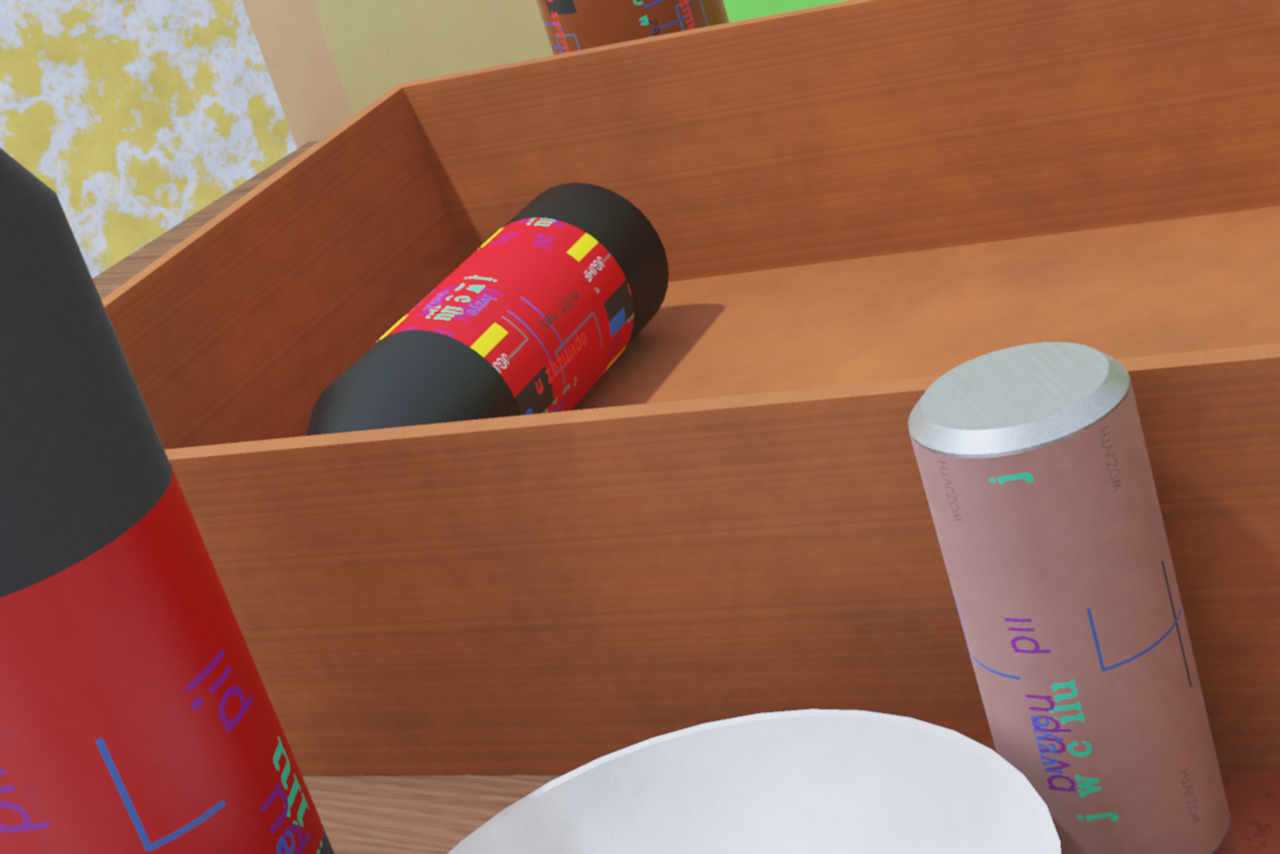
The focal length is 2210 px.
[request] Work out which of the can at x=1071, y=596 and the spot at pixel x=1024, y=121 is closer to the camera.
(1) the spot at pixel x=1024, y=121 (2) the can at x=1071, y=596
[reply] 2
[request] Along the viewing direction, how far away is the spot at pixel x=641, y=818?
(1) 42.1cm (2) 59.2cm
[reply] 2
[request] what is distance of the spot at pixel x=137, y=636 to the camera
(1) 28.8cm (2) 55.2cm
[reply] 2
[request] Between the spot at pixel x=137, y=636 and the can at x=1071, y=596, what's the distance?
(1) 22.9cm (2) 34.3cm (3) 15.3cm (4) 10.2cm
[reply] 1
[request] Compared with the spot at pixel x=316, y=545, is the spot at pixel x=25, y=257 closer to the camera?
(1) No (2) Yes
[reply] 2
[request] closer one? the spot at pixel x=968, y=110 / the spot at pixel x=233, y=194
(1) the spot at pixel x=233, y=194 (2) the spot at pixel x=968, y=110
[reply] 2
